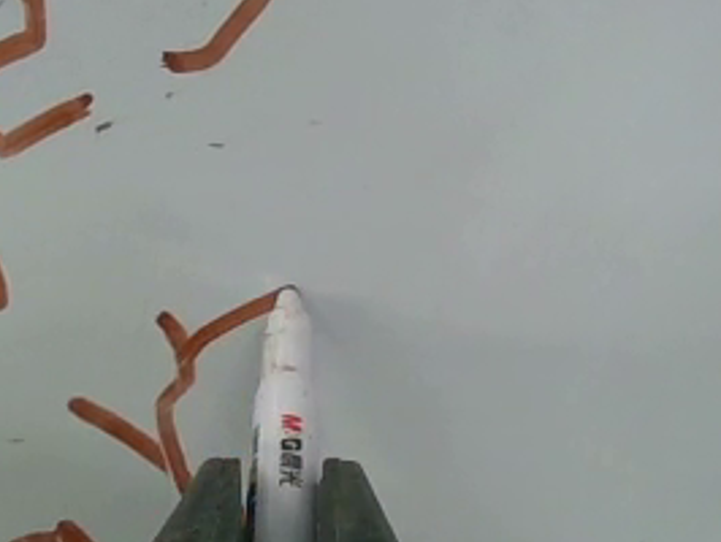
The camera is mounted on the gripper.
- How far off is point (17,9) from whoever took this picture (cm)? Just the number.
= 15.3
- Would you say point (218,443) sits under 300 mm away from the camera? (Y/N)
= Y
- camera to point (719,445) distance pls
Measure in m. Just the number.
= 0.237
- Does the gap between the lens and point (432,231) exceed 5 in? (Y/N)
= Y
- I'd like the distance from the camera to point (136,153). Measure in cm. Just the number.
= 16.6
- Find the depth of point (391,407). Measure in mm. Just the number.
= 200
